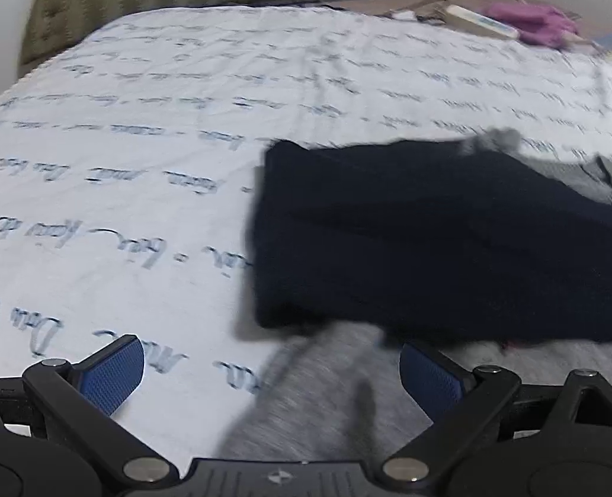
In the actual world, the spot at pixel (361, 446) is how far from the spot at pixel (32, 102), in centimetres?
Roughly 44.9 cm.
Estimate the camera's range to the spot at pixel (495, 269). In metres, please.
Roughly 0.200 m.
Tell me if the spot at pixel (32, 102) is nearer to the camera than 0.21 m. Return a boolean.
False
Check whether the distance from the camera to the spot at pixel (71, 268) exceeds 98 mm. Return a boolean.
True
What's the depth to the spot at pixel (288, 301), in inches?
Roughly 7.2 in.
